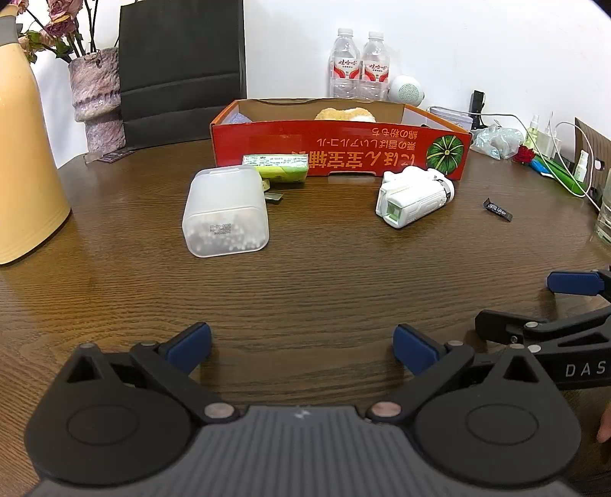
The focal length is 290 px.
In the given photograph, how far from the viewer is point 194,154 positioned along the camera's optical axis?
0.420 metres

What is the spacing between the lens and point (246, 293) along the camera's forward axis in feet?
0.611

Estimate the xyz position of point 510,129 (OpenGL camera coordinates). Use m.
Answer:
(0.469, 0.296, -0.484)

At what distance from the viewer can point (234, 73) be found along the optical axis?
427 mm

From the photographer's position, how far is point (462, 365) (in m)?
0.077

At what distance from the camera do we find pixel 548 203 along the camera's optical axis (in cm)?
33.0

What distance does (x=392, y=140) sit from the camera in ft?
1.002

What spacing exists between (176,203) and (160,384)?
25.8cm

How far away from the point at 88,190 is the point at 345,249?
392 mm

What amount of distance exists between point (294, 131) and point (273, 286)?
0.600ft

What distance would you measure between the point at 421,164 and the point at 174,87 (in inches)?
17.66

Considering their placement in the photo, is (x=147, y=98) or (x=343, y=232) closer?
(x=343, y=232)

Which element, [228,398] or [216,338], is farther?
[216,338]

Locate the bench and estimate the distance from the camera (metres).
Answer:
(306, 275), 0.200 metres

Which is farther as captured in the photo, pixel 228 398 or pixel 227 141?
pixel 227 141

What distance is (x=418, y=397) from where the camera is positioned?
6.5cm

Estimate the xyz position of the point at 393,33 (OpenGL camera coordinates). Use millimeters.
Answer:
(199, 509, -477)

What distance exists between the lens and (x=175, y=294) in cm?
18.3
